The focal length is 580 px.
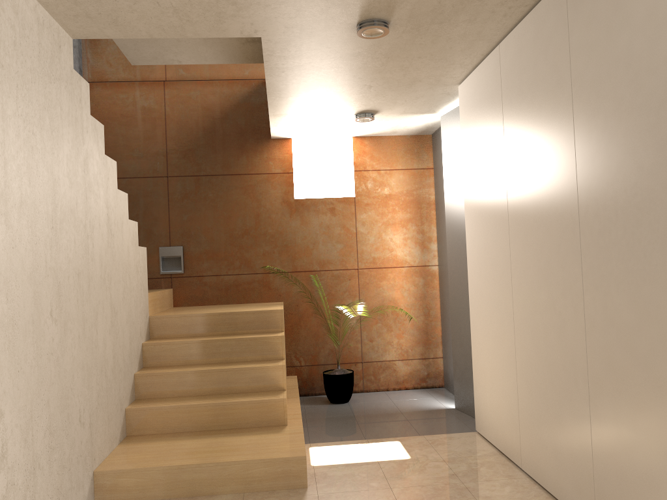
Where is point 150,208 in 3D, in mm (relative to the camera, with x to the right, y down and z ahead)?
(-1751, -396, 5536)

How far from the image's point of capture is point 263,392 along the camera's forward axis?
4079 mm

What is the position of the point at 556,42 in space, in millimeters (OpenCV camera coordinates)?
(1041, -968, 2695)

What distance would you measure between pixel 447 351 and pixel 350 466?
2292mm

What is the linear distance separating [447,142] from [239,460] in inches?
120

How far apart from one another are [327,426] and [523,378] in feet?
6.02

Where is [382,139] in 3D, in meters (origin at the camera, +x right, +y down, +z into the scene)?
(0.49, -1.10, 5.75)

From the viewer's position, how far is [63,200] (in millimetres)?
2854

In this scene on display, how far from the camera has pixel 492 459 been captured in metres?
3.54

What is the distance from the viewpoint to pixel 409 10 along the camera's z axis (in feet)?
9.55

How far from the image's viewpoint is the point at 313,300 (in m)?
5.64

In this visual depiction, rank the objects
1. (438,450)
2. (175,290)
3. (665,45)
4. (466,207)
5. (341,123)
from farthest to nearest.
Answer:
1. (175,290)
2. (341,123)
3. (466,207)
4. (438,450)
5. (665,45)

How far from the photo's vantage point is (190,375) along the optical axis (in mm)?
4056

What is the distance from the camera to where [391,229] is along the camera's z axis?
5.73m

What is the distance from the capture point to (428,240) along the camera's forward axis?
18.9ft

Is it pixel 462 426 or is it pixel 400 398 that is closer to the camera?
pixel 462 426

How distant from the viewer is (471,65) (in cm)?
378

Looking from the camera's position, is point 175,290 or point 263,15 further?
point 175,290

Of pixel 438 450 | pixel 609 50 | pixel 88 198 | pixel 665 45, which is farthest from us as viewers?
pixel 438 450

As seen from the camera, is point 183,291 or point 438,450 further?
point 183,291

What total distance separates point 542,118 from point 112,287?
2676mm

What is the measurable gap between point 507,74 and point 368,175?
8.32 ft

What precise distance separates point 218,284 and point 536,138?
11.5ft
